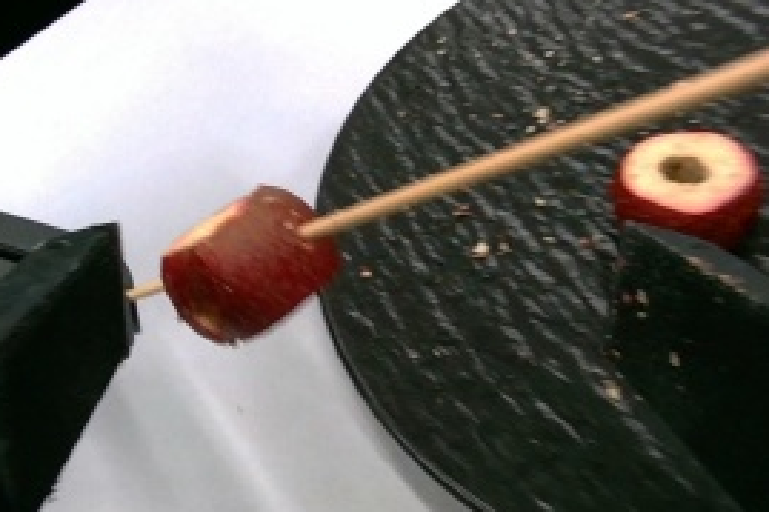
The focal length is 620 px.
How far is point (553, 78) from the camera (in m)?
0.199
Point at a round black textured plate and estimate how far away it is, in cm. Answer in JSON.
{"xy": [467, 301], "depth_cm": 16.1}
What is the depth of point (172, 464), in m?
0.182
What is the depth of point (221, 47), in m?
0.326
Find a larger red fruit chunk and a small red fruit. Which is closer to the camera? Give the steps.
Larger red fruit chunk: at (244, 270), depth ≈ 9.6 cm
Small red fruit: at (684, 178), depth ≈ 14.6 cm
Comparison: 9.6 < 14.6
Closer to the camera: larger red fruit chunk
